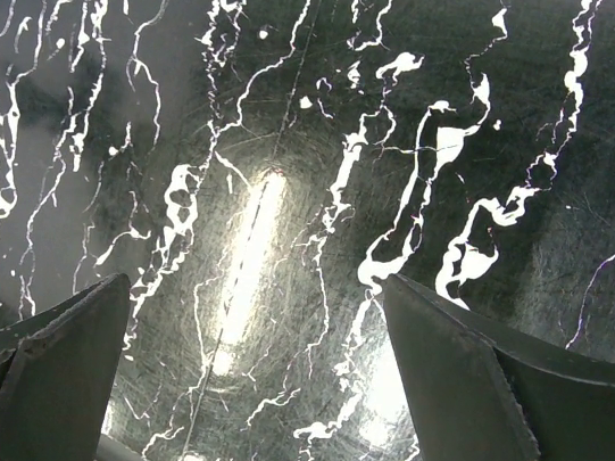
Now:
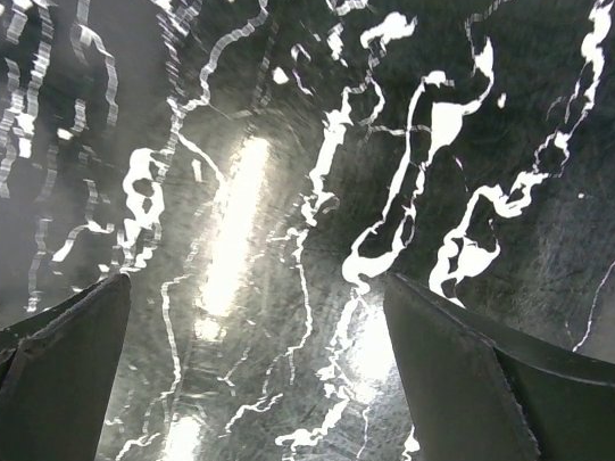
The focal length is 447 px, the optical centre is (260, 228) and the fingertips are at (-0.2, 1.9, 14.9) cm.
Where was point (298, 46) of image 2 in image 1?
[321, 78]
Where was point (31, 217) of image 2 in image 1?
[78, 225]
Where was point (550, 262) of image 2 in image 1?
[543, 266]
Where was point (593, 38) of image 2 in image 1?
[574, 73]
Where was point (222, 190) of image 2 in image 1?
[252, 201]
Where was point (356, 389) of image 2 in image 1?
[369, 384]
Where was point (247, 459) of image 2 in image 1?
[265, 452]
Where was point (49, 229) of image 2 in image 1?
[93, 235]
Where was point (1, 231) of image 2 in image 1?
[49, 237]
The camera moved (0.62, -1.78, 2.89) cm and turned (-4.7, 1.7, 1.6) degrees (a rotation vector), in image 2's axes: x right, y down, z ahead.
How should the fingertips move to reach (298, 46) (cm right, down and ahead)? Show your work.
Match in image 1: (321, 78)
Lens distortion: small
Without the rotation = (321, 78) rotated by (4.7, -1.7, -1.6) degrees = (304, 35)
Disparity in y = 35 − 46 = -11 px
Pixels from centre = 35 − 228 = -193 px
Depth = (focal length × move down − pixels from centre × move ahead) / disparity = (447 × (-1.78) − (-193) × 2.89) / (-11) = (-795.66 − (-557.77)) / (-11) = -237.89 / (-11) = 21.6 cm
Right of the camera = (x − centre x) × depth / focal length = (298 − 260) × 21.6 / 447 = 1.8 cm
Down from the camera = (y − centre y) × depth / focal length = (46 − 228) × 21.6 / 447 = -8.8 cm
From the fingertips = (right, down, depth) − fingertips = (1.8, -8.8, 21.6) − (-0.2, 1.9, 14.9) = (2.0, -10.7, 6.7) cm
Between the fingers? no
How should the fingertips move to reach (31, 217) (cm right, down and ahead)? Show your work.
Match in image 1: (78, 225)
Lens distortion: small
Without the rotation = (78, 225) rotated by (4.7, -1.7, -1.6) degrees = (61, 193)
Disparity in x = 61 − 31 = 30 px
Pixels from centre = 61 − 260 = -199 px
Depth = (focal length × move right − pixels from centre × move ahead) / disparity = (447 × 0.62 − (-199) × 2.89) / 30 = (277.14 − (-575.11)) / 30 = 852.25 / 30 = 28.4 cm
Right of the camera ≈ -14.7 cm
Down from the camera ≈ -0.6 cm
From the fingertips = (right, down, depth) − fingertips = (-14.7, -0.6, 28.4) − (-0.2, 1.9, 14.9) = (-14.5, -2.5, 13.5) cm
Between the fingers? no
